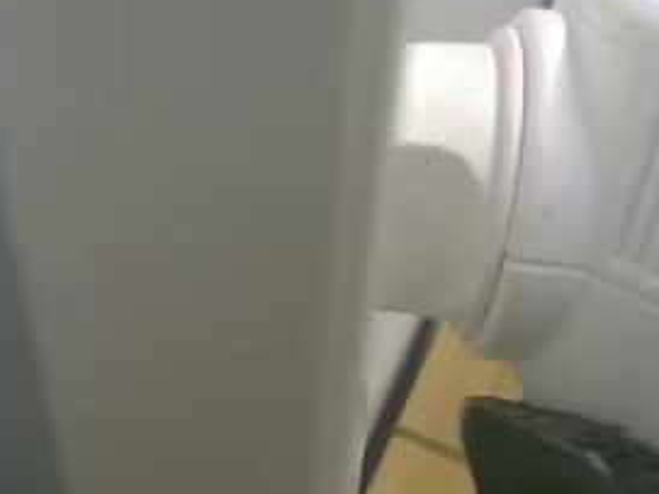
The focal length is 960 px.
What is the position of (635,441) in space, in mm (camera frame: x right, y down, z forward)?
(23, 15, 76)

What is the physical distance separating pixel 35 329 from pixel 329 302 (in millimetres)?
18

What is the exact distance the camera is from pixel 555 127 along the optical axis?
0.083 metres

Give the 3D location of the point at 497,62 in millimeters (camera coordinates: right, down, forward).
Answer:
(14, -16, 90)

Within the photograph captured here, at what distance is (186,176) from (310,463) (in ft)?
0.074

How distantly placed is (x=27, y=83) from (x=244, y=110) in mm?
11

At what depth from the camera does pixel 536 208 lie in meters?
0.083

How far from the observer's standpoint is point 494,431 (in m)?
0.079

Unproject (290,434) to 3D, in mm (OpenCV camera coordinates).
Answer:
(-3, 12, 62)

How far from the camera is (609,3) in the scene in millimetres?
85

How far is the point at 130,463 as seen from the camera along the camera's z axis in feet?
0.205

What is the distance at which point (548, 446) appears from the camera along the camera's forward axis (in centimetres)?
7.7

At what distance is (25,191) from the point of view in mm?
52

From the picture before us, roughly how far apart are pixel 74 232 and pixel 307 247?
13 mm

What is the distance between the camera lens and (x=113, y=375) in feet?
0.191

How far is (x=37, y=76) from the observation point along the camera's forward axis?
0.160 feet
